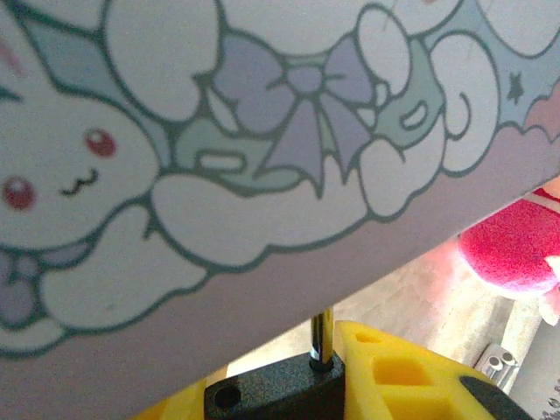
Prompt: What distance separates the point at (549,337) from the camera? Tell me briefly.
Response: Estimated at 54.7 centimeters.

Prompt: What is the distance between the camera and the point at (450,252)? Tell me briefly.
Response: It's 27.0 centimeters away.

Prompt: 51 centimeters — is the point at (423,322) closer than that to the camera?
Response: Yes

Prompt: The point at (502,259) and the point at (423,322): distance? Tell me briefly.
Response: Roughly 9.8 centimeters in a straight line.

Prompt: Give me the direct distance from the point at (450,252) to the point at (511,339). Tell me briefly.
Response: They're about 28.2 centimeters apart.

